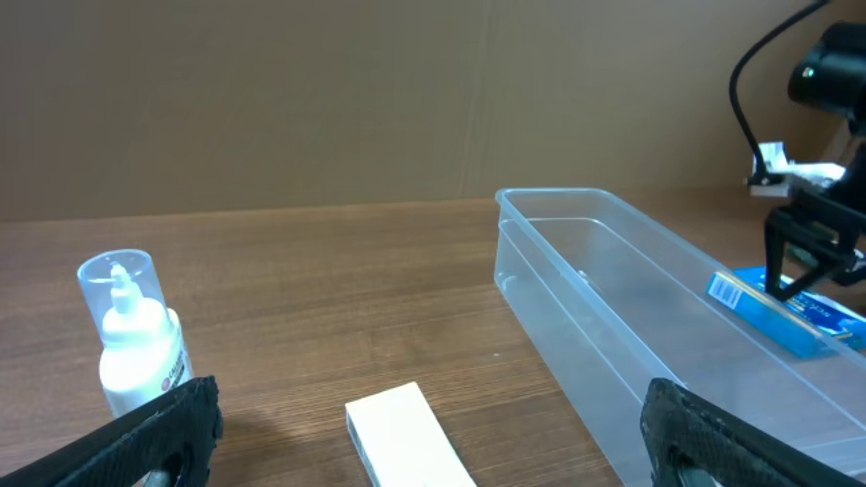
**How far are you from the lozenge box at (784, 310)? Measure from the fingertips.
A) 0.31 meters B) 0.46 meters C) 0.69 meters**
A

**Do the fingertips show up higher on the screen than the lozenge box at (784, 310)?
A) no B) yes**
A

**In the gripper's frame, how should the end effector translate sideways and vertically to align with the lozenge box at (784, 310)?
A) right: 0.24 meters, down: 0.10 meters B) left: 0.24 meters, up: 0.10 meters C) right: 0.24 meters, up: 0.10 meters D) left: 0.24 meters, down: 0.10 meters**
A

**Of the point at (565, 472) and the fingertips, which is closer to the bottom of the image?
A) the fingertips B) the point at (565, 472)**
B

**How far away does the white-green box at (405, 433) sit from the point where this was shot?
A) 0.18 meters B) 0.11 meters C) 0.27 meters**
C

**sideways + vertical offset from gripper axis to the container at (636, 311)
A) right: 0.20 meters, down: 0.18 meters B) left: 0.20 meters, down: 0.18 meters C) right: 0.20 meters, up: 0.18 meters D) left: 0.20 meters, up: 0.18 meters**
A

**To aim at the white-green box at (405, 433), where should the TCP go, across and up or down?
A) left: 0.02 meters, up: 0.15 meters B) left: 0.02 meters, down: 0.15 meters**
B

